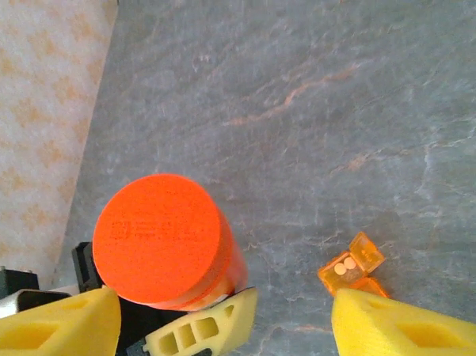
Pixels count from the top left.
the orange container at [167, 252] L/R: Left
the orange container at [167, 252] camera distance: 0.110 metres
